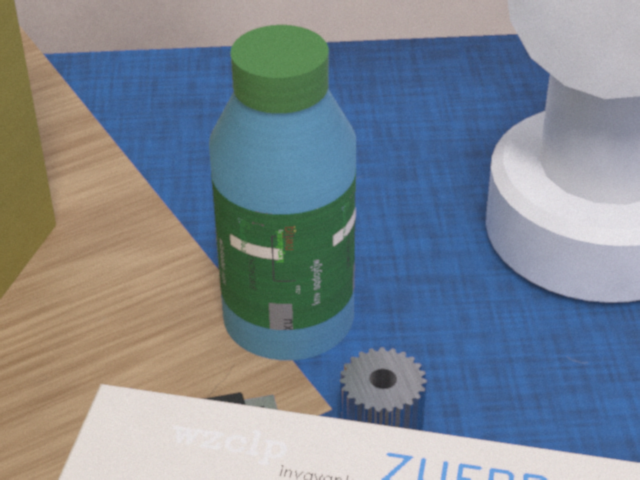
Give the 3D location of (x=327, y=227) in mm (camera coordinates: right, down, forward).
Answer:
(2, -4, 416)

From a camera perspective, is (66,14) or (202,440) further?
(66,14)

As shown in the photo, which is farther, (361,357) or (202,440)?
(361,357)

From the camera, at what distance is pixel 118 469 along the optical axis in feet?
1.12

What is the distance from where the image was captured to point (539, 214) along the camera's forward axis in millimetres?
457

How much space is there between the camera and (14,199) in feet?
1.54

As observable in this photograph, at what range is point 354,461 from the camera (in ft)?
1.12

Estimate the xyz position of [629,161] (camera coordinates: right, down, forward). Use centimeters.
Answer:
(10.7, -2.7, 44.6)

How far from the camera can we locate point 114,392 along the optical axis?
362 millimetres

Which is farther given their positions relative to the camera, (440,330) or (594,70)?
(440,330)

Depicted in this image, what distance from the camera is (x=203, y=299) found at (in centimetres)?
47.4

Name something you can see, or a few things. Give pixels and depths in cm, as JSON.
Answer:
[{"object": "bottle", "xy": [284, 198], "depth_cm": 40.2}]

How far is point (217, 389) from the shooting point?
440 millimetres

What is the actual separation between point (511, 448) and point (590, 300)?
0.439 feet

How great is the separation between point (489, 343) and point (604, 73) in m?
0.10

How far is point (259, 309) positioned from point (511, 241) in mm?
101

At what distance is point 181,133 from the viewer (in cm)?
55.2

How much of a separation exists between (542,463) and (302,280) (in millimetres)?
116
